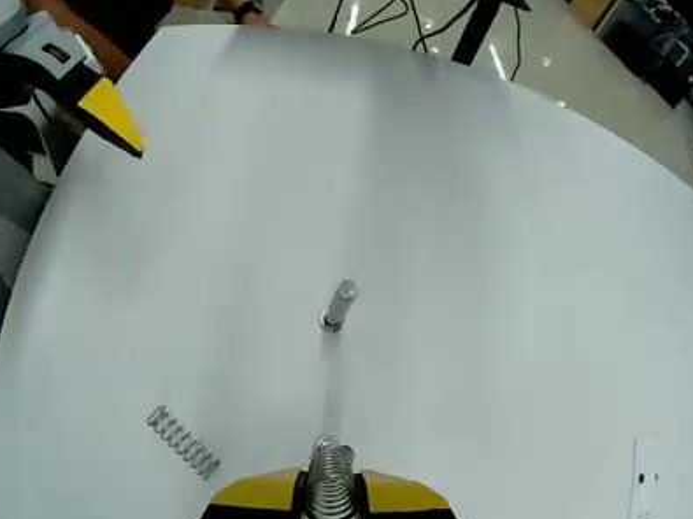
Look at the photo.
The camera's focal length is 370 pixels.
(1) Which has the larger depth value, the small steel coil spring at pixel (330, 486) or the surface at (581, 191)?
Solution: The surface at (581, 191).
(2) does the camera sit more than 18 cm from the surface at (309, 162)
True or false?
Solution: True.
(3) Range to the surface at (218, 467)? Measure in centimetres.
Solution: 19.0 cm.
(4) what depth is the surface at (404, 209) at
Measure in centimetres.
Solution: 30.0 cm.
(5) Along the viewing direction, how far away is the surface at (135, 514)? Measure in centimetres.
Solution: 16.3 cm.
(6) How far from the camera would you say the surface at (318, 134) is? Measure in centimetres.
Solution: 32.2 cm.
